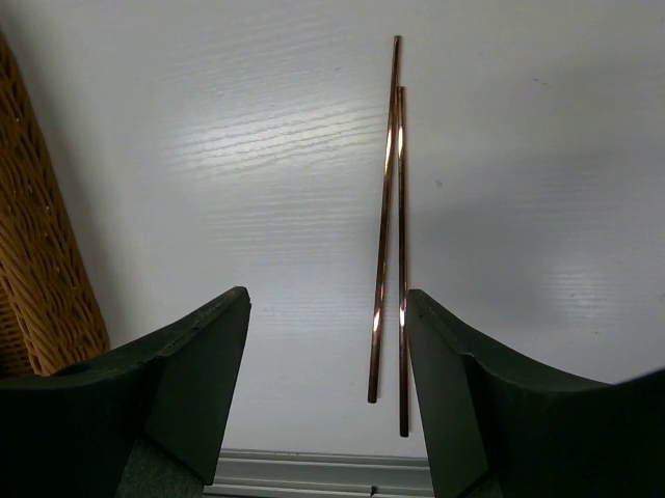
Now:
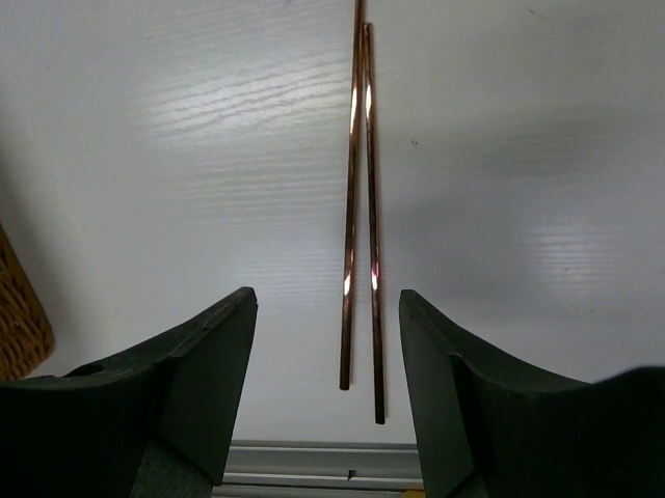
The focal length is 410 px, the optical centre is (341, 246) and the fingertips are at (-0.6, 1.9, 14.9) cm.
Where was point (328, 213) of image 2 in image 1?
[362, 241]
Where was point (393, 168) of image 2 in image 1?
[420, 204]
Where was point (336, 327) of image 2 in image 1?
[366, 345]
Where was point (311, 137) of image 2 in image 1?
[350, 177]
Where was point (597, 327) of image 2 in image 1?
[603, 348]
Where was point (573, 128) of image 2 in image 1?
[578, 172]
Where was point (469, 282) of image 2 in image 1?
[487, 305]
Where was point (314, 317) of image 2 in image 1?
[345, 335]
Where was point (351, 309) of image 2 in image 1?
[380, 330]
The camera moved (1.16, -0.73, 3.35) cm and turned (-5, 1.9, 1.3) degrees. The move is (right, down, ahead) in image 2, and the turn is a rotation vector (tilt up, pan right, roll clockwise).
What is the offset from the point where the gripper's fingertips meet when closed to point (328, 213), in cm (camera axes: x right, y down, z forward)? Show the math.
Same point in image 1: (362, 241)
Lens distortion: small
Without the rotation = (362, 241) rotated by (5, -1.9, -1.3) degrees = (348, 205)
Shift in x = 348 - 328 = 20 px
Pixels from centre = 348 - 341 = 7 px
Depth = (focal length × move right - pixels from centre × move ahead) / shift = (410 × 1.16 - 7 × 3.35) / 20 = (475.6 - 23.45) / 20 = 452.15 / 20 = 22.6 cm
Right of the camera = (x - centre x) × depth / focal length = (328 - 341) × 22.6 / 410 = -0.7 cm
Down from the camera = (y - centre y) × depth / focal length = (213 - 246) × 22.6 / 410 = -1.8 cm
From the fingertips = (right, down, depth) - fingertips = (-0.7, -1.8, 22.6) - (-0.6, 1.9, 14.9) = (-0.1, -3.7, 7.7) cm
If I closed now, would that point be between the fingertips? no
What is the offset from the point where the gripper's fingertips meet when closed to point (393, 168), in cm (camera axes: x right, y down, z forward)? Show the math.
Same point in image 1: (420, 204)
Lens distortion: small
Without the rotation = (420, 204) rotated by (5, -1.9, -1.3) degrees = (406, 166)
Shift in x = 406 - 393 = 13 px
Pixels from centre = 406 - 341 = 65 px
Depth = (focal length × move right - pixels from centre × move ahead) / shift = (410 × 1.16 - 65 × 3.35) / 13 = (475.6 - 217.75) / 13 = 257.85 / 13 = 19.8 cm
Right of the camera = (x - centre x) × depth / focal length = (393 - 341) × 19.8 / 410 = 2.5 cm
Down from the camera = (y - centre y) × depth / focal length = (168 - 246) × 19.8 / 410 = -3.8 cm
From the fingertips = (right, down, depth) - fingertips = (2.5, -3.8, 19.8) - (-0.6, 1.9, 14.9) = (3.1, -5.7, 4.9) cm
If I closed now, would that point be between the fingertips? no
